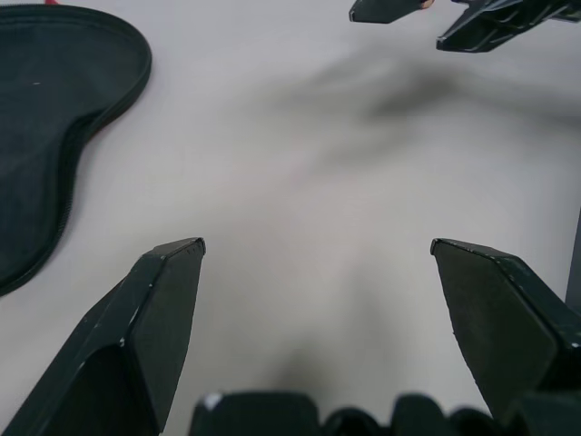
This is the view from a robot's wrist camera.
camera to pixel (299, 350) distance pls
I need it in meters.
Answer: 0.136 meters.
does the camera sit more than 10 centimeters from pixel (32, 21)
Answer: Yes.
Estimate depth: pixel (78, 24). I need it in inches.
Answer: 11.6 inches.
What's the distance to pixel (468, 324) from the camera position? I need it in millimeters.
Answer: 81 millimeters.
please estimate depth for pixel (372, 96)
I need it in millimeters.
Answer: 257 millimeters.
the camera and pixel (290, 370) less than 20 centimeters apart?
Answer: Yes.
